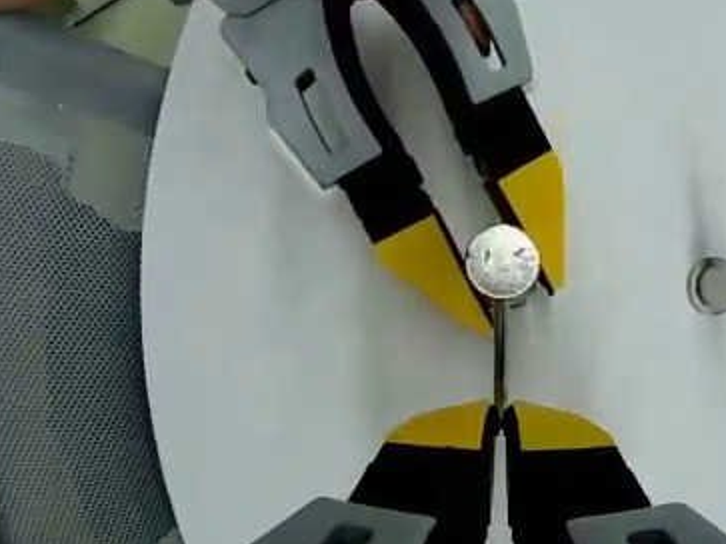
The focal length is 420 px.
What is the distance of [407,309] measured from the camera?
0.176 meters

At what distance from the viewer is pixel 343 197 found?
19.1 centimetres

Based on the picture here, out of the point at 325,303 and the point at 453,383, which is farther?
the point at 325,303

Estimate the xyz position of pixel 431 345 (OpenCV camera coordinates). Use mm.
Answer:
(27, 30, 172)

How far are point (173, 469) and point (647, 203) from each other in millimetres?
286

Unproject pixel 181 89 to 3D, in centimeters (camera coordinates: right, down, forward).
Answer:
(-12.5, -10.9, 23.9)

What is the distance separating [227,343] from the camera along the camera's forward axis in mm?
205

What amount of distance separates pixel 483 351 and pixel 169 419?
0.589 ft

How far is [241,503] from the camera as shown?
0.198 m

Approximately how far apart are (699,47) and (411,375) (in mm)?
213

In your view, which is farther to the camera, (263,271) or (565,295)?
(263,271)

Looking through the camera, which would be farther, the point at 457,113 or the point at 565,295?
the point at 565,295

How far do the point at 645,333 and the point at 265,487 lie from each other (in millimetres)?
192

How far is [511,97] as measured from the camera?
109mm

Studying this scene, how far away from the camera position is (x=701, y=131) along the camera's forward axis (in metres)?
0.138

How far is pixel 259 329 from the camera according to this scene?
0.199 meters

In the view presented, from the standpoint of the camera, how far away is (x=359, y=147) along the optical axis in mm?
117
